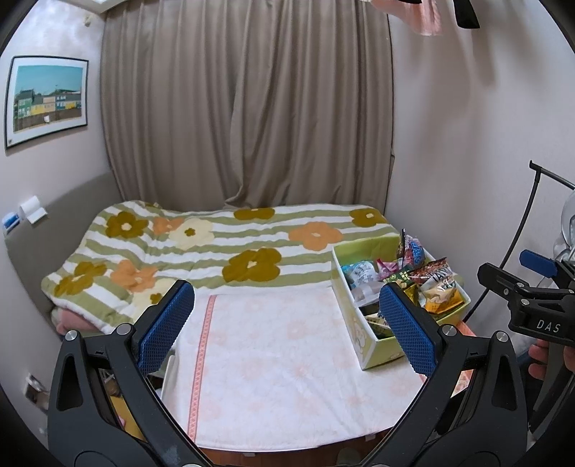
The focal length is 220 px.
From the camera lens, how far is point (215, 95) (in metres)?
1.268

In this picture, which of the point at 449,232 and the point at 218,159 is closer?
the point at 449,232

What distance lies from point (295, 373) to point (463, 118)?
1207 mm

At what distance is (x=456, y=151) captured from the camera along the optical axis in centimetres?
83.1

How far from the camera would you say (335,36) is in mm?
1085

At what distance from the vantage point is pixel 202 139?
1395 millimetres

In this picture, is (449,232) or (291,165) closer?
(449,232)

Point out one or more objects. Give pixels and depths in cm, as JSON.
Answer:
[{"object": "white floral tablecloth", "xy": [273, 345], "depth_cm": 43.3}, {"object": "green-striped flowered quilt", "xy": [216, 244], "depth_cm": 113.2}]

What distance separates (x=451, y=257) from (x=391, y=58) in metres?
1.388

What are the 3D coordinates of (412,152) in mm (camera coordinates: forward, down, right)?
(1218, -435, 800)

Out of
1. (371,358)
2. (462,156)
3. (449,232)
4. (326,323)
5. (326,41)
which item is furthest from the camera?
(326,41)

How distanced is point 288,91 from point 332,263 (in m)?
1.195

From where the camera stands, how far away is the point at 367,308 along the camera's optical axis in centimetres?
38.8

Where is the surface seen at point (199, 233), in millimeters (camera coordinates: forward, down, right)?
(1202, 77, -505)

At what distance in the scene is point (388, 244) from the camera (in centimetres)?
59.6

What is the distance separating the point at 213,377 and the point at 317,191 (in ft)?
4.756

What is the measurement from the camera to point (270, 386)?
0.339m

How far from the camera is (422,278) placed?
360 mm
